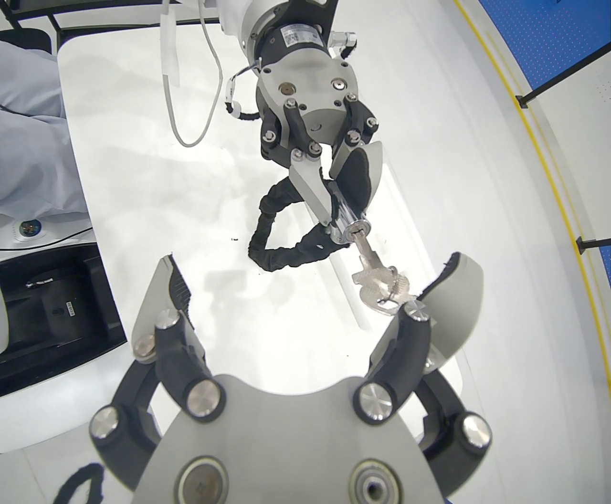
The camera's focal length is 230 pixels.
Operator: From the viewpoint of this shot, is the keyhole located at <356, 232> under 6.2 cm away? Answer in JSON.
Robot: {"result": false}
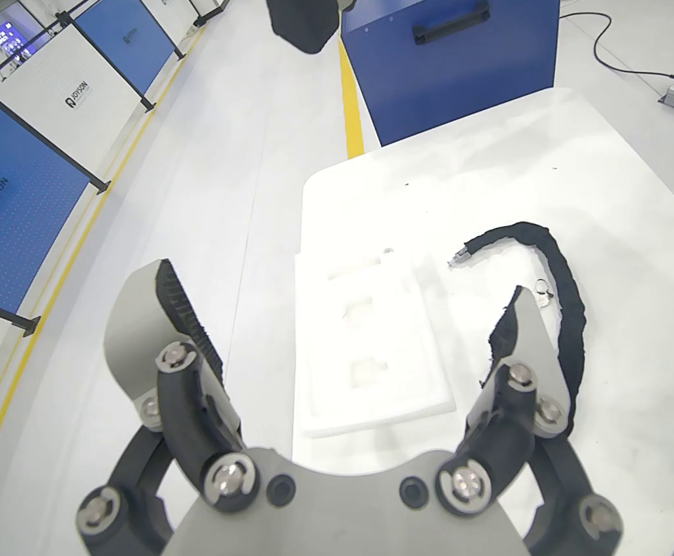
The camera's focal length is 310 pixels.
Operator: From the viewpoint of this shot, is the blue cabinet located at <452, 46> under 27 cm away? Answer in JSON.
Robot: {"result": false}
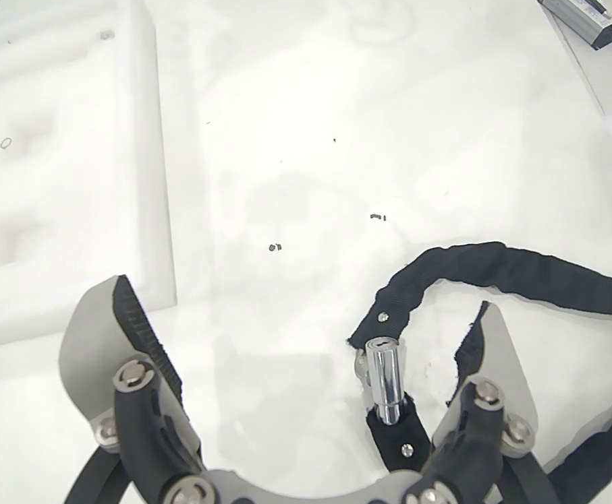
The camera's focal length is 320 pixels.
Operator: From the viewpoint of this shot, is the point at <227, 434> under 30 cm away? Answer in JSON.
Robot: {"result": true}
